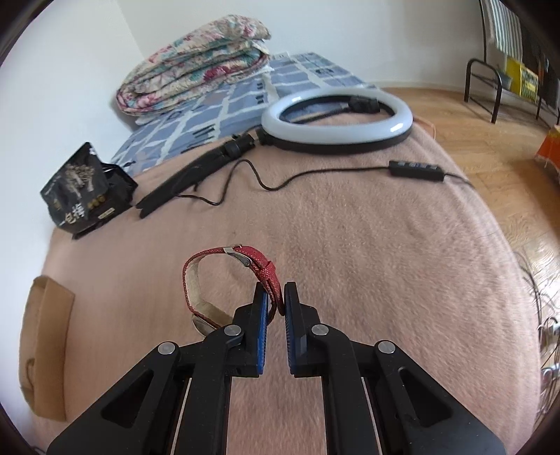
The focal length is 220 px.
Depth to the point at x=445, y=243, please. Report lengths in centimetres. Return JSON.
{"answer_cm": 14.7}

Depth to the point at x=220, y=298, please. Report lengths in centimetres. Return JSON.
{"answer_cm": 17.9}

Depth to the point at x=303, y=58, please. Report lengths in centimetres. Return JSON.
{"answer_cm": 81.2}

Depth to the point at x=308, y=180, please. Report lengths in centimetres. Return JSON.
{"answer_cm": 23.7}

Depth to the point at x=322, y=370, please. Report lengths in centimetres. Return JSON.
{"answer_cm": 6.3}

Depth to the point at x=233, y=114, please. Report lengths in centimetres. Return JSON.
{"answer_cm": 47.1}

